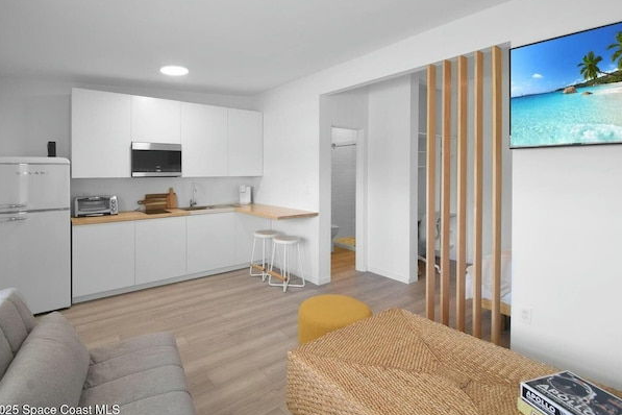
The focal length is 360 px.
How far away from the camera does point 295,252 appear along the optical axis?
4.85m

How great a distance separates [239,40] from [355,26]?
3.36ft

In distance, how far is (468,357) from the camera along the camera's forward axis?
1879mm

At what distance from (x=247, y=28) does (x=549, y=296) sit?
9.70 ft

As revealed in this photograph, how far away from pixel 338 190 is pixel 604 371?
5.12 m

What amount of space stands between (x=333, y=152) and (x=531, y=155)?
4.78m

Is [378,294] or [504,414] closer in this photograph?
[504,414]

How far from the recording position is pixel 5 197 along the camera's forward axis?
3.38m

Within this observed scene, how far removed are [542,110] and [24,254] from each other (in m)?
4.58

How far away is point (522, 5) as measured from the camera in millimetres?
2405

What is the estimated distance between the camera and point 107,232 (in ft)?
13.2

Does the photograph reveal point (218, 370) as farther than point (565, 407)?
Yes

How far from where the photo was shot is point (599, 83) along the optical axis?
6.70 ft

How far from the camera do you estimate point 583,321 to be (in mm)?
2188

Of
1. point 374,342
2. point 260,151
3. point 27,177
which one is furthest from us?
point 260,151

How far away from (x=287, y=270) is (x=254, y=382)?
8.03ft

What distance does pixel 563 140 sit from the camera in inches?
86.2

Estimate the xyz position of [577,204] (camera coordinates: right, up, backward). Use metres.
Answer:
(1.64, 0.02, -2.18)

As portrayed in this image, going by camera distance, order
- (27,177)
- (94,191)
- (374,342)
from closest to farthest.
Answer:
(374,342)
(27,177)
(94,191)

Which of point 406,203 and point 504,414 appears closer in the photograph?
point 504,414

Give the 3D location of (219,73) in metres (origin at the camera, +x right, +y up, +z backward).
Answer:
(-1.07, 1.56, -4.17)

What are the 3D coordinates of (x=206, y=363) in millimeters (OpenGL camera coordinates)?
(-777, -1162, -2668)

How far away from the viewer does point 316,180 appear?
14.5 feet
